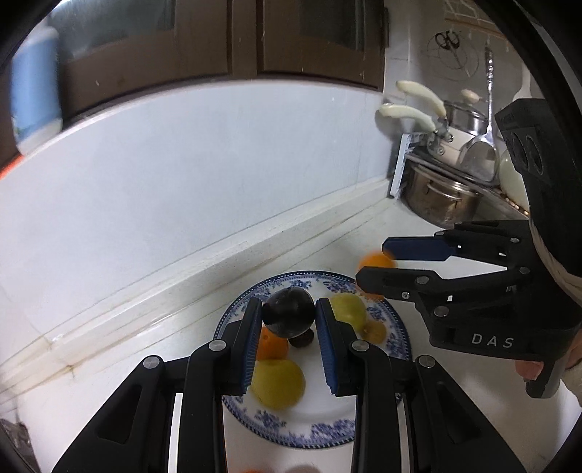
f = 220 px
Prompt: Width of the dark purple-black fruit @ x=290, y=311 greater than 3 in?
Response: no

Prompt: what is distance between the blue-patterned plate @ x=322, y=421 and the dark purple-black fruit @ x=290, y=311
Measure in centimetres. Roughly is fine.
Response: About 14 cm apart.

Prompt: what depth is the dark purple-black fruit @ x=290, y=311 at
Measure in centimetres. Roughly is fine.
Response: 11 cm, roughly.

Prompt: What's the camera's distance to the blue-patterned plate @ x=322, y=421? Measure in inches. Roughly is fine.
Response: Around 6 in.

